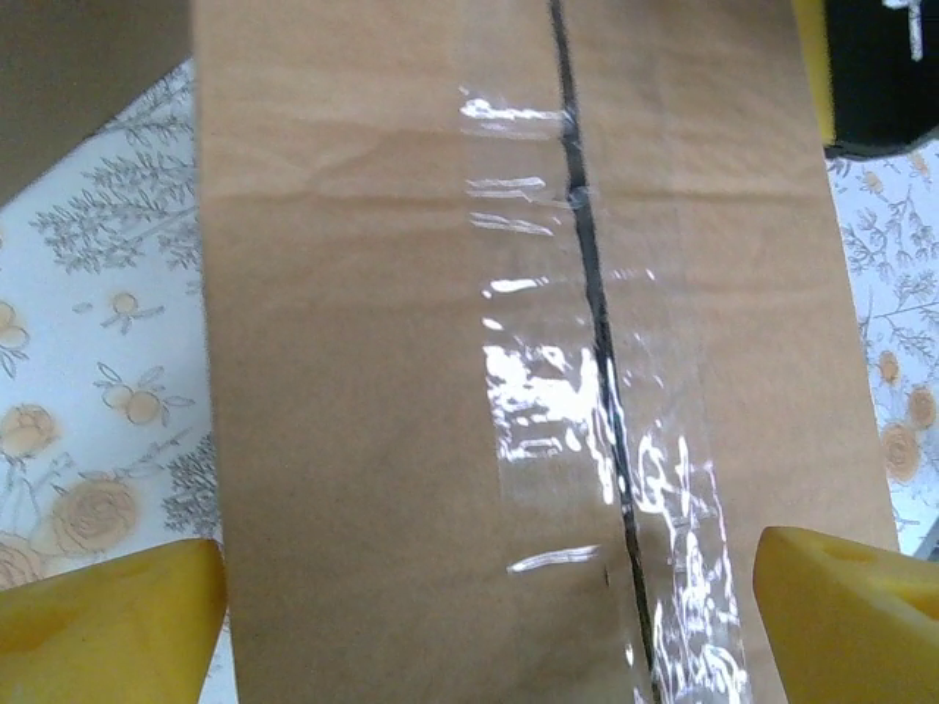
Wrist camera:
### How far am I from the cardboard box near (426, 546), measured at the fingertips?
1.0 cm

